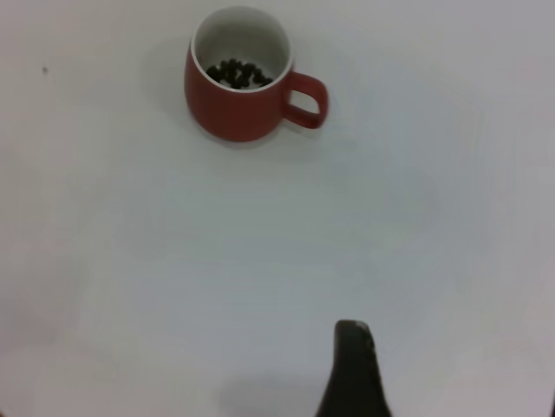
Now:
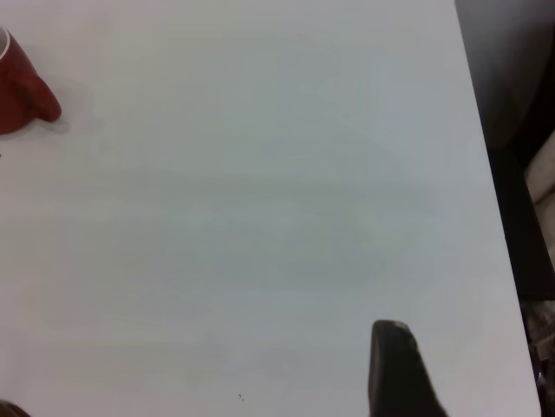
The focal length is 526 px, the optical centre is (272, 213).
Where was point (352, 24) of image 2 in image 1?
[494, 53]
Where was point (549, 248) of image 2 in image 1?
out of view
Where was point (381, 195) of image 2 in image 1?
[443, 281]
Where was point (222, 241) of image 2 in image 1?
[251, 269]
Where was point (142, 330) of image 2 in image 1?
[133, 339]
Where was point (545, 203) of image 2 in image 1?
out of view
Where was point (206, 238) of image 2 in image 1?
[236, 258]
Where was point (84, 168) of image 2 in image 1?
[133, 122]
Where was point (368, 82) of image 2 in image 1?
[483, 134]
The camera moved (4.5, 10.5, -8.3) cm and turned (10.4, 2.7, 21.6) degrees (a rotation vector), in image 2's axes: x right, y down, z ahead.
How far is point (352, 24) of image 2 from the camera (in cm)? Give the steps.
Same point in image 1: (494, 53)
Lens distortion: small
Without the rotation = (494, 53) rotated by (-10.4, -2.7, -21.6) degrees = (404, 92)
Parallax in y = 92 − 24 = 68 px
Pixels from centre = 92 − 213 = -121 px
Depth = (focal length × move down − pixels from centre × move ahead) / parallax = (526 × 10.5 − (-121) × (-8.3)) / 68 = (5523 − 1004.3) / 68 = 4518.7 / 68 = 66.5 cm
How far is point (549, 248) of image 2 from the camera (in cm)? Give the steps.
Same point in image 1: out of view, so can't triangulate
Depth ≈ 103.1 cm
